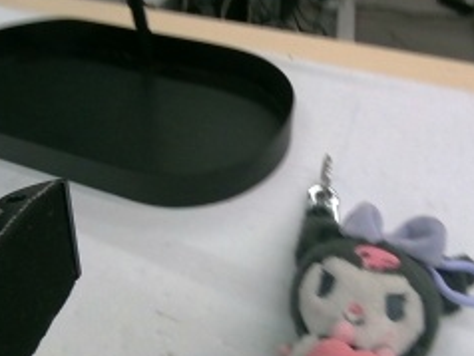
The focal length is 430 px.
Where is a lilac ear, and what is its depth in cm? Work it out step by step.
Pixel: (419, 237)
Edge pixels: (403, 225), (445, 250)
Size in the image = √((445 − 403)² + (250 − 225)²) = 49 px
Real size ≈ 2.2 cm
Distance from the camera = focal length × real size ÷ size in the image = 430 × 2.2 ÷ 49 = 19.3 cm
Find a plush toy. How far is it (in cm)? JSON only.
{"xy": [377, 285], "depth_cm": 17.5}
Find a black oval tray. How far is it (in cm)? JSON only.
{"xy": [160, 128], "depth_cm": 33.0}
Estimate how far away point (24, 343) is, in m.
0.072
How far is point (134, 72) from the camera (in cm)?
38.5
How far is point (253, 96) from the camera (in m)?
0.355
